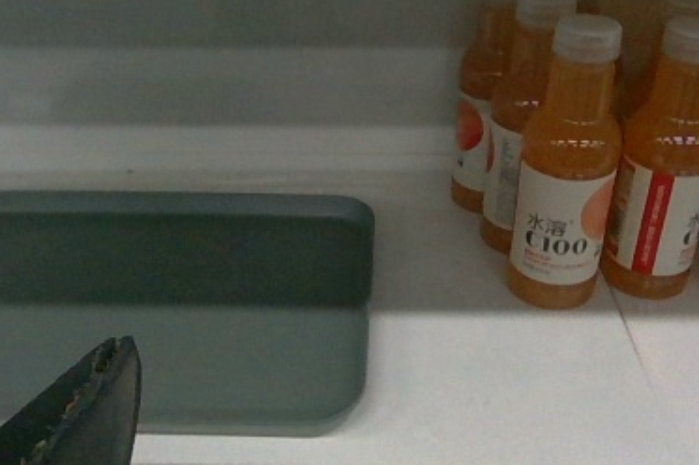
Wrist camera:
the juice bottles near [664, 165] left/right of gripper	Right
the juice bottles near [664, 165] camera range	0.490 meters
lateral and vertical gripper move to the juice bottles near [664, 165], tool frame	0.177 meters to the right, then 0.163 meters down
